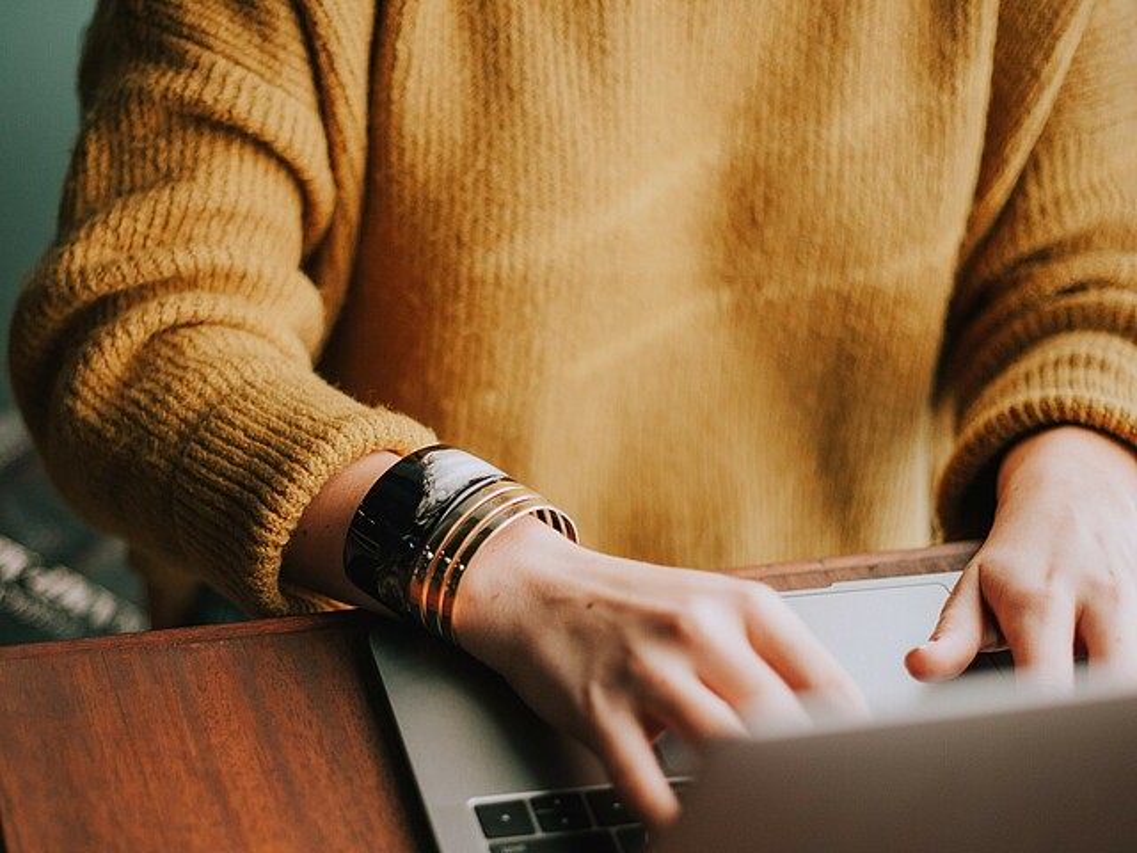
> Is the bracelet seen at (434, 530) small enough across to fit a 50 mm opening?
no
> What's the distance to the bracelet seen at (434, 530) from the camera position?
685 mm, roughly.
